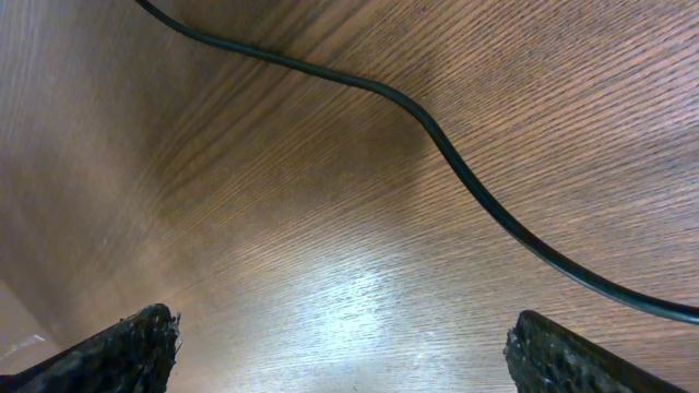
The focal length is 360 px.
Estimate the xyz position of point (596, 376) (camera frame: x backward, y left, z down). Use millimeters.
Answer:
(-64, -46, 33)

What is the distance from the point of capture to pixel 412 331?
0.219 meters

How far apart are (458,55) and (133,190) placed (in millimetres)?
294

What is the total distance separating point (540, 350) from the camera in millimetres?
82

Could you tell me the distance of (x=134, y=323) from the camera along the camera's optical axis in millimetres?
79

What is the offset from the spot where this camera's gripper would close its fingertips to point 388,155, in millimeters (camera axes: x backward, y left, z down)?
(-80, -21, -55)

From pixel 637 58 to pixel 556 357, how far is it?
0.334 feet

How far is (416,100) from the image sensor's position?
156 mm

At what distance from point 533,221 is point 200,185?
0.218 meters

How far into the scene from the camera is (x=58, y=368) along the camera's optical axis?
60mm

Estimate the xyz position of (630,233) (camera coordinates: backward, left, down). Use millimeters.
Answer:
(-138, -111, 15)

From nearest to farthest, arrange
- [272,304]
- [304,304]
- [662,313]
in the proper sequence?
1. [662,313]
2. [304,304]
3. [272,304]

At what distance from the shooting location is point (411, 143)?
166 millimetres

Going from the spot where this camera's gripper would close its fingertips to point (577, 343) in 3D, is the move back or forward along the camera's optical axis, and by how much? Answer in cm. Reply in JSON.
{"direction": "back", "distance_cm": 2.2}

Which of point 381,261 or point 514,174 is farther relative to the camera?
point 381,261

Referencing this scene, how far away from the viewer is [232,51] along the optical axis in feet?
0.635

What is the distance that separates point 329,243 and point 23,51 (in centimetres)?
32.2

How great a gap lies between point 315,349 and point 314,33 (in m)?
0.228

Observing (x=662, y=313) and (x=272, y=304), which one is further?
(x=272, y=304)

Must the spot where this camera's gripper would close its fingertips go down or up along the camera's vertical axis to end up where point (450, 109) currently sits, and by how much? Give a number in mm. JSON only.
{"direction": "up", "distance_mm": 71}

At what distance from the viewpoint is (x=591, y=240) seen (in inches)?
5.74

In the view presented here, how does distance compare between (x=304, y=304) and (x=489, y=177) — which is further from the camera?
(x=304, y=304)

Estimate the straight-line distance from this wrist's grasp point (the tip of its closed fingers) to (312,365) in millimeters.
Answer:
225

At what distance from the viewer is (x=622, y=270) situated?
14.5 cm

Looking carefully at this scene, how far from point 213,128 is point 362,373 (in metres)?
0.205

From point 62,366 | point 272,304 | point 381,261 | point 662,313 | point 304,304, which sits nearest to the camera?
point 62,366

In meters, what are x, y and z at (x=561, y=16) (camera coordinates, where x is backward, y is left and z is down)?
(-0.119, -0.073, -0.061)
